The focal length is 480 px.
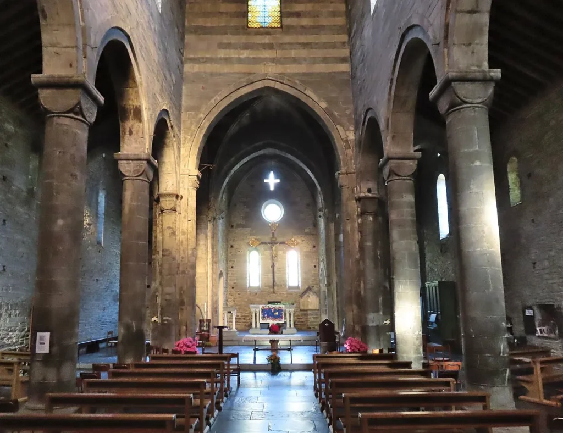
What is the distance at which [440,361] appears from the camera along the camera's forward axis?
9.98 m

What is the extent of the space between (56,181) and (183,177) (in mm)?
8393

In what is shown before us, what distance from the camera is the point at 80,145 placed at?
7297mm

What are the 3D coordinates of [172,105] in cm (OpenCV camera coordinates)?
(-325, -332, 1436)

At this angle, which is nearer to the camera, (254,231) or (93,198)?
(93,198)

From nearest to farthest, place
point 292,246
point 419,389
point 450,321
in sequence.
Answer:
point 419,389, point 450,321, point 292,246

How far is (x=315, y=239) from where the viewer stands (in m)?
28.7

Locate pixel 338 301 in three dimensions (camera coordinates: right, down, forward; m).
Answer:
(2.52, 3.76, 21.33)

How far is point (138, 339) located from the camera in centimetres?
1084

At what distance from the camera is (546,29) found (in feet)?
31.8

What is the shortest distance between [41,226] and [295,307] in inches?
848

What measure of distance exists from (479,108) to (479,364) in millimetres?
3787

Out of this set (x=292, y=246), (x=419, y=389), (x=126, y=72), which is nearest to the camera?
(x=419, y=389)

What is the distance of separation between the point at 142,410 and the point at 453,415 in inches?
177

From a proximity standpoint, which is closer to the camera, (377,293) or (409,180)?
(409,180)

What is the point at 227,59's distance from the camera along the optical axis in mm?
16250

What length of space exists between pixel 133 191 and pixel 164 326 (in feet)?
15.9

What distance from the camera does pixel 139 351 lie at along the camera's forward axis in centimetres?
1091

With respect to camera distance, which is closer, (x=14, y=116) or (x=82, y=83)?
(x=82, y=83)

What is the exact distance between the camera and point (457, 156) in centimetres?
734

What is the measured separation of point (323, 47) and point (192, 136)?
17.9 feet

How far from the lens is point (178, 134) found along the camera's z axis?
50.1 feet

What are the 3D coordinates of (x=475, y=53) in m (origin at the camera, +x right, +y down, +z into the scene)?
(3.03, -2.55, 7.54)
